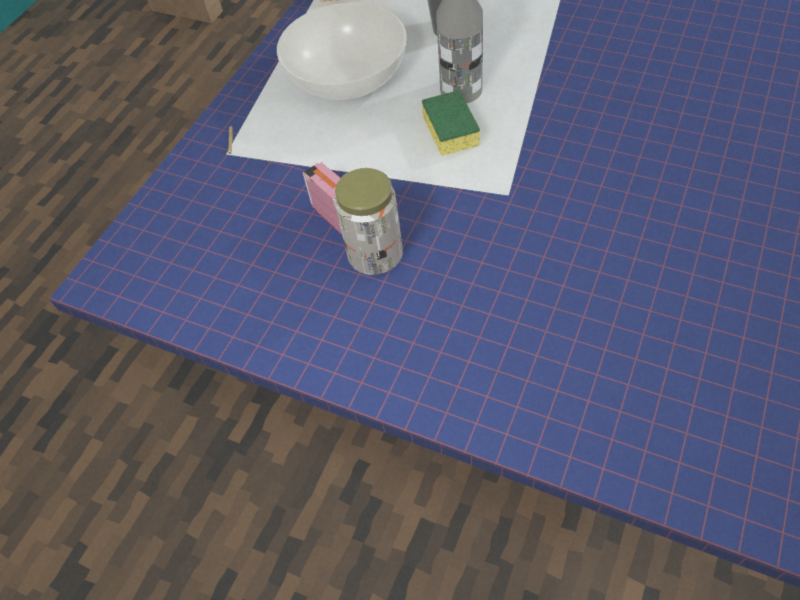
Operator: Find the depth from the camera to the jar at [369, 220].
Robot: 0.828 metres.
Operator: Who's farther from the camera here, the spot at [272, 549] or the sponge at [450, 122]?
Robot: The spot at [272, 549].
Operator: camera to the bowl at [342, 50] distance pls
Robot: 1.166 metres.
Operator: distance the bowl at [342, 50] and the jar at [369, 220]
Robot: 0.461 metres.
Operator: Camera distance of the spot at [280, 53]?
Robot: 1.092 metres.
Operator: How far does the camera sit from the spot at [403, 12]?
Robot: 1.226 metres.
